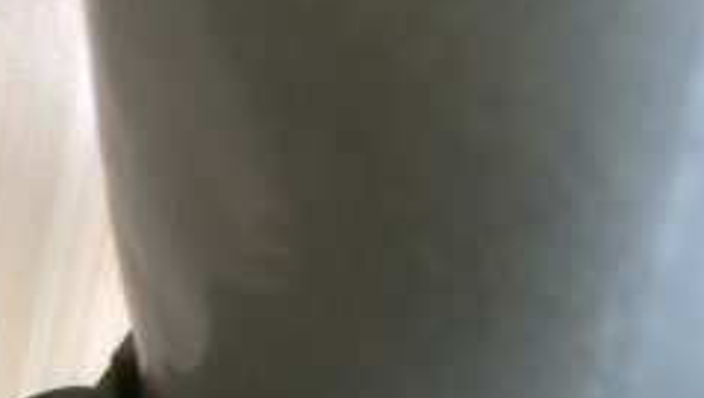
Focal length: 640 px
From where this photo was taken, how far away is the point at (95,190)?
about 9.1 in

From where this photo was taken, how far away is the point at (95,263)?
about 9.5 in

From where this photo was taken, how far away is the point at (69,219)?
about 8.7 in

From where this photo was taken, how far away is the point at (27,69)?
about 7.4 in

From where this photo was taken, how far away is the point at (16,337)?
about 8.2 in

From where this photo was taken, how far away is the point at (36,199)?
about 8.0 in

